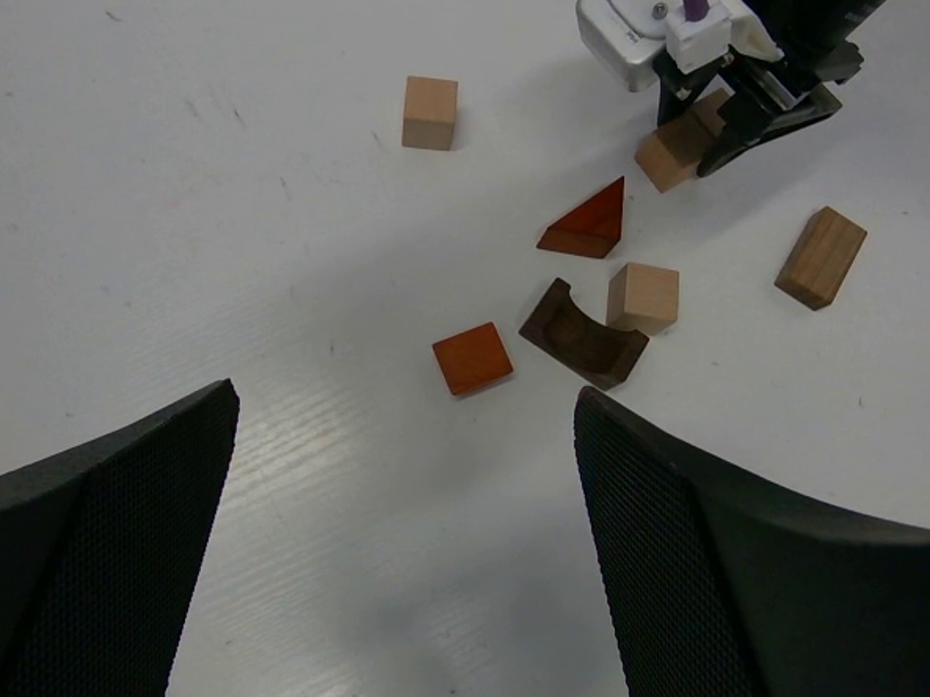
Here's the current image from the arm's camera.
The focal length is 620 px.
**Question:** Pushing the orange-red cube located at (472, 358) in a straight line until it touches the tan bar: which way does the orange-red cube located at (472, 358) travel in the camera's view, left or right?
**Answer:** Right

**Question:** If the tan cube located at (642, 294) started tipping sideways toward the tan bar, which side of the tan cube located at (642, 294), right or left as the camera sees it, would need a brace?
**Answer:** Right

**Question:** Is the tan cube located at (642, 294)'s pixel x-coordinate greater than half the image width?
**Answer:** Yes

